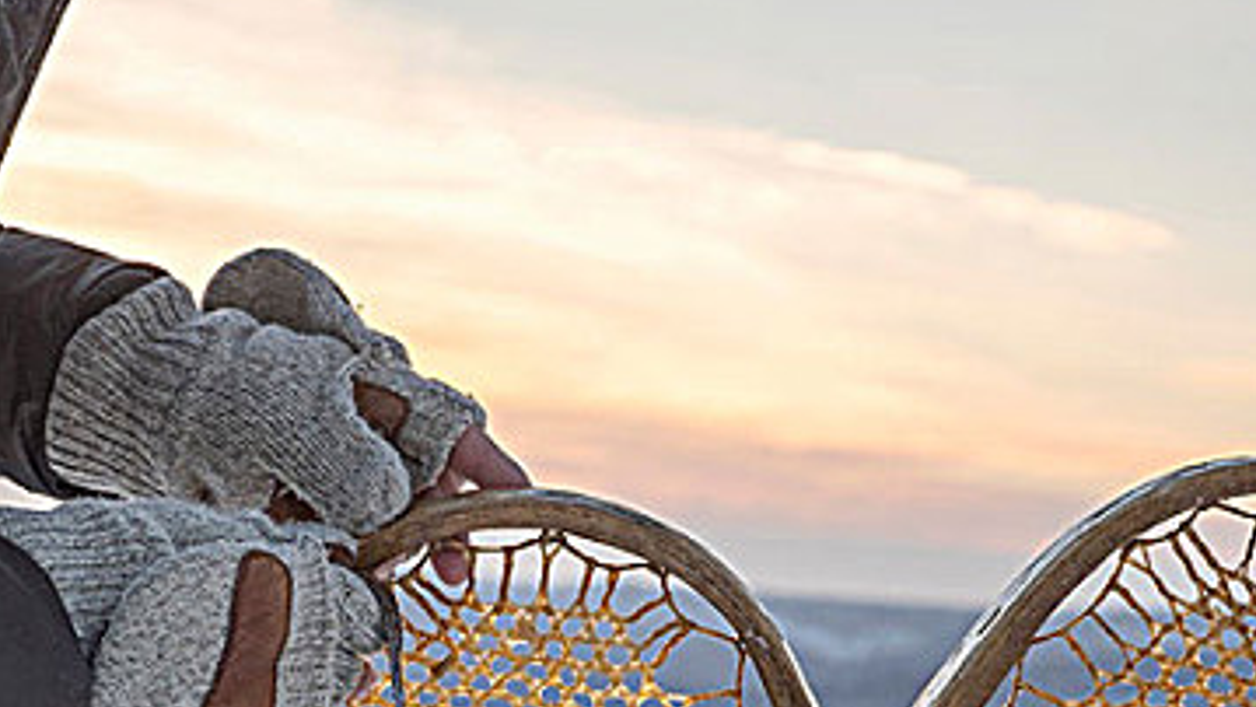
* **distance from the jacket sleeve located at (8, 351) to the gray knitted mitten located at (250, 404):** 0.14 meters
* **the jacket sleeve located at (8, 351) depth value:** 1.39 meters
* **viewer distance to the gray knitted mitten located at (250, 404):** 1.32 meters
